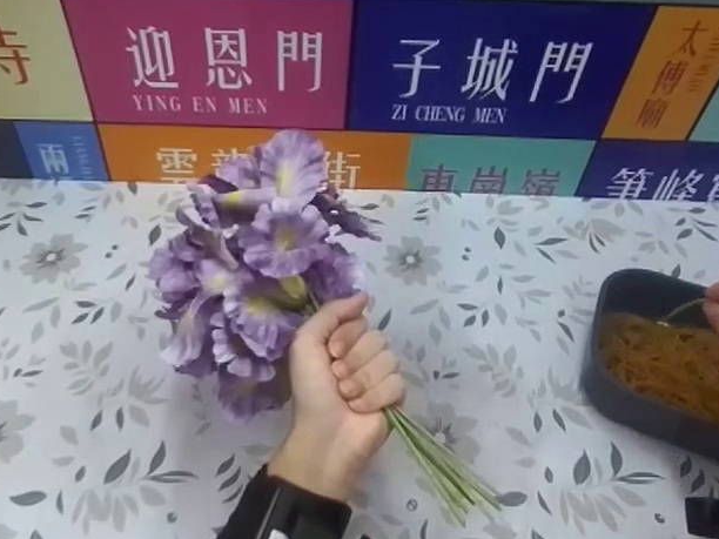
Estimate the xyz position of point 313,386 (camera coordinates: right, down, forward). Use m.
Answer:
(-0.031, 0.079, 0.419)

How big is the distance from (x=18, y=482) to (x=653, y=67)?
77.0cm

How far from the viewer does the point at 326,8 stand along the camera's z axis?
638 mm

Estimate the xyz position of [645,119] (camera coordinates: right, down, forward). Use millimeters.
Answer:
(335, -177, 758)

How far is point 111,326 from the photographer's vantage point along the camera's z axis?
0.645 metres

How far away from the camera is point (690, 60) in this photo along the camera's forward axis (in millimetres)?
702

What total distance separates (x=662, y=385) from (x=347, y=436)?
1.223ft

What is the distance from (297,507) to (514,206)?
1.772 feet

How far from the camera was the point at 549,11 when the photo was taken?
65.8 centimetres

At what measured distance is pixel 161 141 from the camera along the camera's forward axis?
75.8 centimetres

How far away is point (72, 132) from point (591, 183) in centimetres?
66.5

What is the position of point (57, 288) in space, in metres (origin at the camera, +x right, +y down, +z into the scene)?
(-0.340, 0.022, 0.672)

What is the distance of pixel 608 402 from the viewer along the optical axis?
62.9 centimetres

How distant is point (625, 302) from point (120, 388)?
0.525m

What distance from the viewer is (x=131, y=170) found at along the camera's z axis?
0.785 meters

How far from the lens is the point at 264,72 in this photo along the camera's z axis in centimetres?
69.2

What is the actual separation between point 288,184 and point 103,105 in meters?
0.381

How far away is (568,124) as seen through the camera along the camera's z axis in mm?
762
